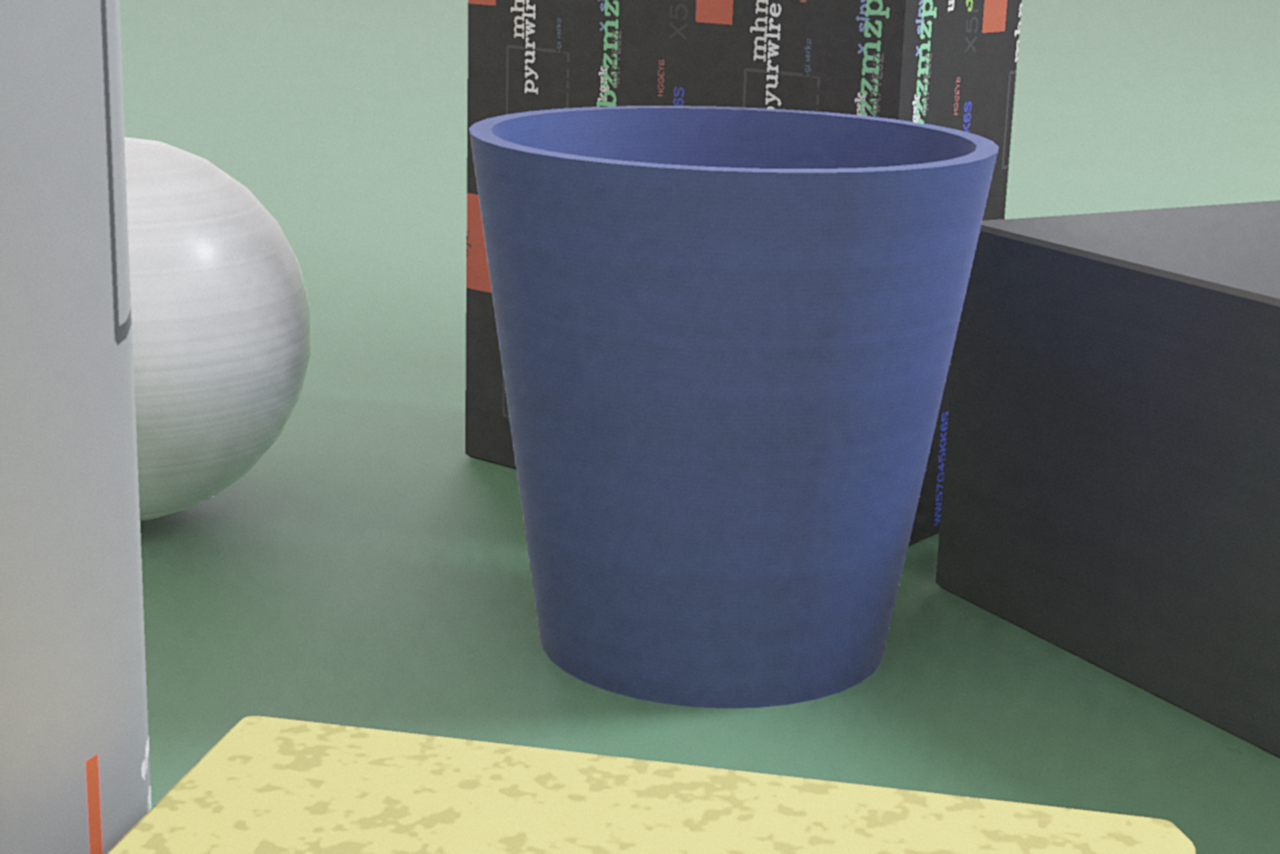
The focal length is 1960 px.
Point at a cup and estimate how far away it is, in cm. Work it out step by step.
Location: (723, 381)
Edge pixels: (507, 398), (937, 416)
Size in the image = sqrt((937 - 507)**2 + (416 - 398)**2) = 430 px
Physical size ~ 6.1 cm
Distance from the camera = focal length * physical size / size in the image = 1960 * 6.1 / 430 = 27.8 cm
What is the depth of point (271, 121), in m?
0.919
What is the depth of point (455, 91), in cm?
107.6
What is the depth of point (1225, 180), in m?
0.820
